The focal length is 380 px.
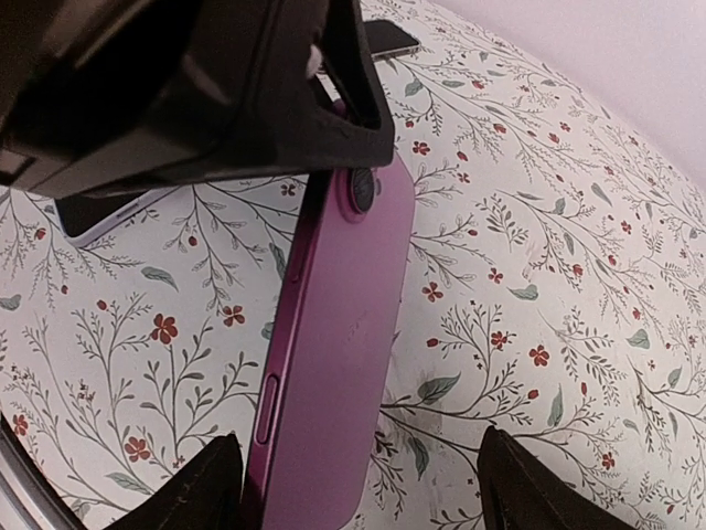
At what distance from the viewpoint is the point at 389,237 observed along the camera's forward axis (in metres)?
0.13

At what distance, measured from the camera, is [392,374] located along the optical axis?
0.732ft

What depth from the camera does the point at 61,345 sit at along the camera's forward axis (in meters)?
0.19

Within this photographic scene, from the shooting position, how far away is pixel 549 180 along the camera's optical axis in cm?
32.8

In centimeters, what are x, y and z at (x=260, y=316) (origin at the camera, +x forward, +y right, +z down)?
(22.7, -5.8, 3.3)

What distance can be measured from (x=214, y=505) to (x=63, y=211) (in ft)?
0.85

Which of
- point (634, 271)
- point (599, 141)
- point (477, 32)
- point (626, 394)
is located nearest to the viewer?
point (626, 394)

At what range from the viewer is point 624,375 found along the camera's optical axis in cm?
24.5

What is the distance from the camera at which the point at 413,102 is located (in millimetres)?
347

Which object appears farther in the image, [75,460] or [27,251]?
[27,251]

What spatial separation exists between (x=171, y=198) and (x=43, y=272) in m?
0.12

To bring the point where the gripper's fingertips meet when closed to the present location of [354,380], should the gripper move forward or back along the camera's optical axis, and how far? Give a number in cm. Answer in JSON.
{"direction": "forward", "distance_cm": 1.7}

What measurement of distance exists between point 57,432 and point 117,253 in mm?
129

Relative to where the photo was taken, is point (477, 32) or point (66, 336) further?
point (477, 32)

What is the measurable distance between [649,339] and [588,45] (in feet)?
1.37

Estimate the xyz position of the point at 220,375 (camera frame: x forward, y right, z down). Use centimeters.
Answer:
(20.6, -7.9, 6.6)

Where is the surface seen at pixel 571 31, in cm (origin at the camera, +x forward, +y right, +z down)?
(40.9, 31.4, -33.5)

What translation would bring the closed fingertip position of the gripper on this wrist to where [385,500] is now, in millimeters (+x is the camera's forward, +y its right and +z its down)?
(93, 16, 84)

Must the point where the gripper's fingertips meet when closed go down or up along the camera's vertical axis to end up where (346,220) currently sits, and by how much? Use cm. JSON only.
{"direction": "up", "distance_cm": 6.4}

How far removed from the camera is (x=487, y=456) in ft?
0.28

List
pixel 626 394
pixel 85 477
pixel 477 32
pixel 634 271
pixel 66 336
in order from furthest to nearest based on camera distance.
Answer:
pixel 477 32
pixel 634 271
pixel 626 394
pixel 66 336
pixel 85 477

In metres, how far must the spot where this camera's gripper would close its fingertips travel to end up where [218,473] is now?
0.04

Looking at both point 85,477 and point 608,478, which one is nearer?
point 85,477

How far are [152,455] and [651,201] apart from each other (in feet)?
1.78

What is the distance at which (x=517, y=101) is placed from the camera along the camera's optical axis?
15.16 inches

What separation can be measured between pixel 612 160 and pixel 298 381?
0.46 meters

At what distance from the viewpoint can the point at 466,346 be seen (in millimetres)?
239
